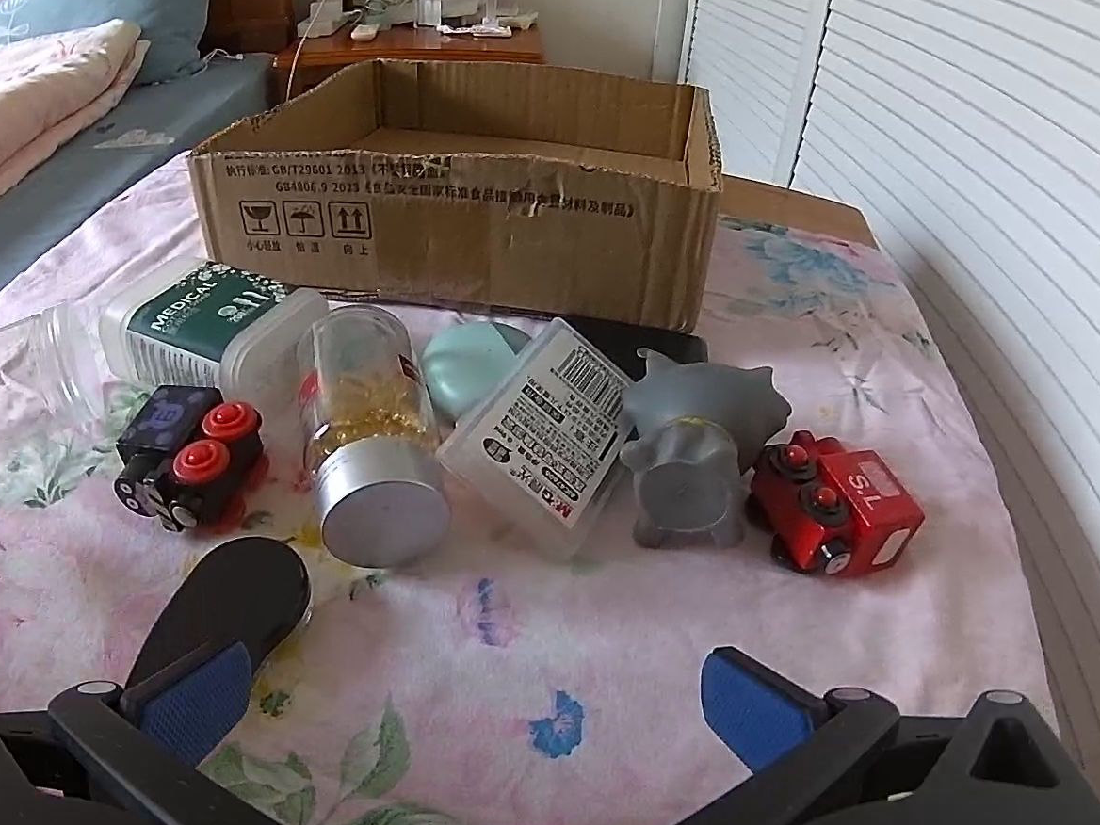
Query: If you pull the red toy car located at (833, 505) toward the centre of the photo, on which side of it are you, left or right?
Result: left
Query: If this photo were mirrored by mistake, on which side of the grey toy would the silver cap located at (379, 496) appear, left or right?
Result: right
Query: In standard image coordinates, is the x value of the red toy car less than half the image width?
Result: no
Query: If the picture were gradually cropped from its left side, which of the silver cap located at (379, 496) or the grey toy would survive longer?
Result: the grey toy
